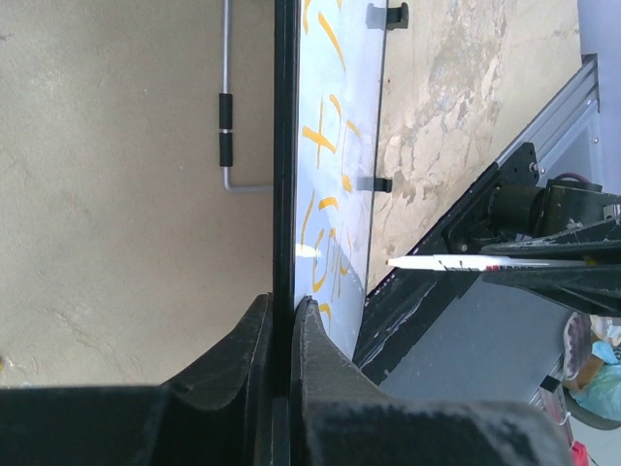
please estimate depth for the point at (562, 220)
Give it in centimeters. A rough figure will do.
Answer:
~45 cm
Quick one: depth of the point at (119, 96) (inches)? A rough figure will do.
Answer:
~11 in
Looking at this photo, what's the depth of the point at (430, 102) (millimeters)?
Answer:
~454 mm
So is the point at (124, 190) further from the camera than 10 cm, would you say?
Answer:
Yes
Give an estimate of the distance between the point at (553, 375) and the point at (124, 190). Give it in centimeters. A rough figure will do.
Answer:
~89 cm
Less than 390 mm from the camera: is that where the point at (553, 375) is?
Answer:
No
